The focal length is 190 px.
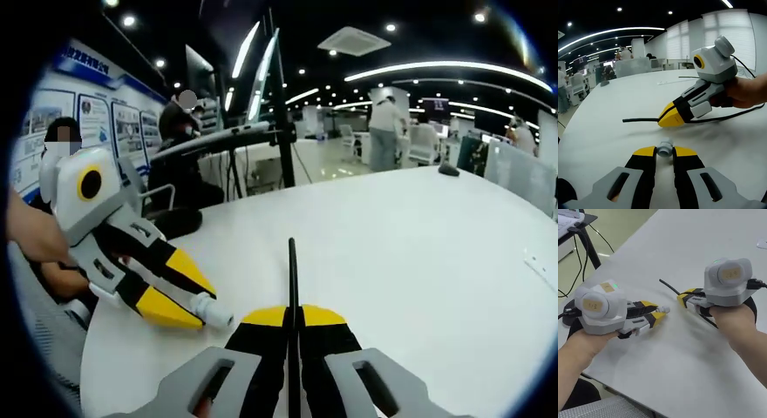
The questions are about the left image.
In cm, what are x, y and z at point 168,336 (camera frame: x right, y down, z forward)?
(-9.9, 10.2, 10.8)

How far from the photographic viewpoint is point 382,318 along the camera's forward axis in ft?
0.373

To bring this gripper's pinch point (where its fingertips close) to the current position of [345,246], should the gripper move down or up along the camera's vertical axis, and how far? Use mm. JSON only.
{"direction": "up", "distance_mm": 27}

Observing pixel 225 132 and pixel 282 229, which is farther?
pixel 225 132

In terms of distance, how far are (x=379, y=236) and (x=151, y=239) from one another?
24.7cm

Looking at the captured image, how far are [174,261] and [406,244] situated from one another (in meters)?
0.243

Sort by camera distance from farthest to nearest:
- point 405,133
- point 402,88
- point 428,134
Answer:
point 402,88, point 405,133, point 428,134

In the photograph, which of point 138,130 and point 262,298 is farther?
point 138,130

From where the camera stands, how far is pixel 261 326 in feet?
0.246

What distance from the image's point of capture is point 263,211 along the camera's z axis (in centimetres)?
31.6

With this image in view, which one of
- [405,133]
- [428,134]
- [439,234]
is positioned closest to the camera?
[439,234]

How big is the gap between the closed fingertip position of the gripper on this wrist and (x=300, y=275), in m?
0.048

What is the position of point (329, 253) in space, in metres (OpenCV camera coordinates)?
(0.049, 0.041, 0.196)

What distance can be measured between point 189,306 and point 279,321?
0.365 feet

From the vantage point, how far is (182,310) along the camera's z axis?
98 millimetres

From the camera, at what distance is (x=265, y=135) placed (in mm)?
373

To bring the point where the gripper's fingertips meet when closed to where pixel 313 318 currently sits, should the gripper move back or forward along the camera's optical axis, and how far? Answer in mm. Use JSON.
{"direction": "back", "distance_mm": 41}

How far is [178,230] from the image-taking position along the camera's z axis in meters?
0.260

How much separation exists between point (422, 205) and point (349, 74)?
215.01 inches

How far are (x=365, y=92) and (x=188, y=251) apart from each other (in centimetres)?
635.9

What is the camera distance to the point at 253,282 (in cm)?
17.0

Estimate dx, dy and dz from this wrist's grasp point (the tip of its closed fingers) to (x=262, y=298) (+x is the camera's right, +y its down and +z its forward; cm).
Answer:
(-2.4, 1.0, 2.5)

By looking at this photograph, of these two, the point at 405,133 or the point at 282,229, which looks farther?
the point at 405,133

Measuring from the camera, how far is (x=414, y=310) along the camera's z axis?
0.362 ft

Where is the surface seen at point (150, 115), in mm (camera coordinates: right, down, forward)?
(-2454, -1837, 2293)

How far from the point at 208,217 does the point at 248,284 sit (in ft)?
0.635

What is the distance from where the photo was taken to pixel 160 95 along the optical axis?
246.4 cm
